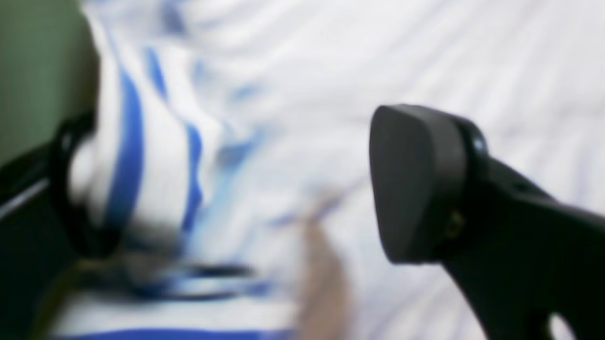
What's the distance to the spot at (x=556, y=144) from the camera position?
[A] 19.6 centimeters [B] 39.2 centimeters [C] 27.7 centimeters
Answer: [A] 19.6 centimeters
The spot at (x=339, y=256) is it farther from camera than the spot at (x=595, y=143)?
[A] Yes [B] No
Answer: [B] No
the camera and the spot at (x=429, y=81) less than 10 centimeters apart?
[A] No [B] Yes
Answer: [A] No
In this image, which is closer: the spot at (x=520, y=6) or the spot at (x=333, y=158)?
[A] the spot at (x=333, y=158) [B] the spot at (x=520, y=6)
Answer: [A] the spot at (x=333, y=158)
